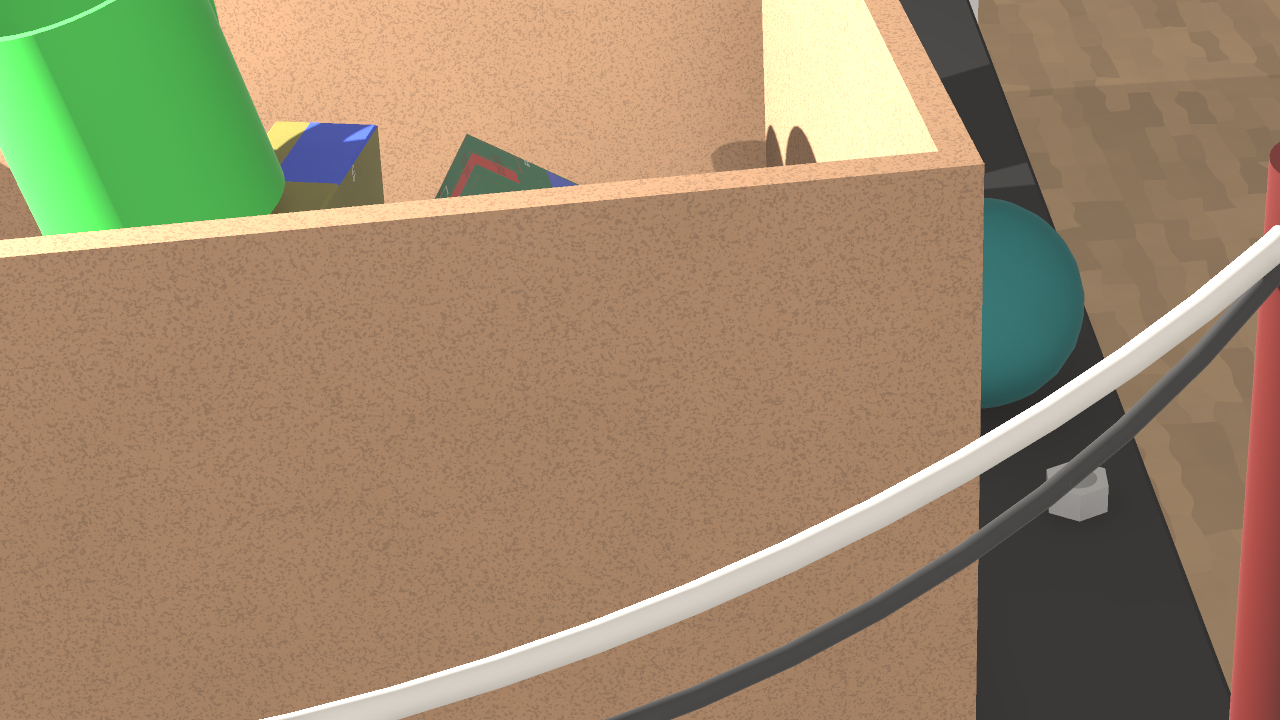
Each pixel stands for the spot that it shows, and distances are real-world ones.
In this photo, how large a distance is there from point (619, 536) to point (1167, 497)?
157.3 centimetres

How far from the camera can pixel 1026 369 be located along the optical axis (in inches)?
37.33

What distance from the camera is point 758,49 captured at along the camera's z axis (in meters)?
0.950

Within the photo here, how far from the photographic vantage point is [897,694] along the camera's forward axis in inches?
28.59

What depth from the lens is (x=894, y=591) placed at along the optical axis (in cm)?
47.2

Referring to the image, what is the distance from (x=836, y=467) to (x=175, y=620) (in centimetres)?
16.7

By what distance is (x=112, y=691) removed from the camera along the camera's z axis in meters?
0.697

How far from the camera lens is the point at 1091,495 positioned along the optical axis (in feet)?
2.999

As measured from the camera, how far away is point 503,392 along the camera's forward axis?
26.29 inches

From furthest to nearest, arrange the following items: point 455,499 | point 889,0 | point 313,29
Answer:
point 313,29 → point 889,0 → point 455,499

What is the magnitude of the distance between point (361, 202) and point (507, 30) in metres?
0.089

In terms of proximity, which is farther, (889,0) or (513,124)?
(513,124)

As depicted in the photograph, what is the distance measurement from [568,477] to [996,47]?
7.745 feet

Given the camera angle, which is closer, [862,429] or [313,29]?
[862,429]

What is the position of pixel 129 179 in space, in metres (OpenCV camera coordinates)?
(-0.146, -0.052, 0.801)

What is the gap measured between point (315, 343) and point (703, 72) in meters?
0.326

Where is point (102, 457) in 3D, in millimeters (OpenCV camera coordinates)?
(-128, 23, 664)

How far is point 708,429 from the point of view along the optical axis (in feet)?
2.230

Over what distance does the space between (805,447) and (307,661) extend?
0.445 feet

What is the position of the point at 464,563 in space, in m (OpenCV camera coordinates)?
(-0.043, 0.050, 0.690)

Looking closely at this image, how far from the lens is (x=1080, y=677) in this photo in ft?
2.768

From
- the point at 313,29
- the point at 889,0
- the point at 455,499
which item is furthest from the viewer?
the point at 313,29

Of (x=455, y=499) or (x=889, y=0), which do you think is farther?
(x=889, y=0)
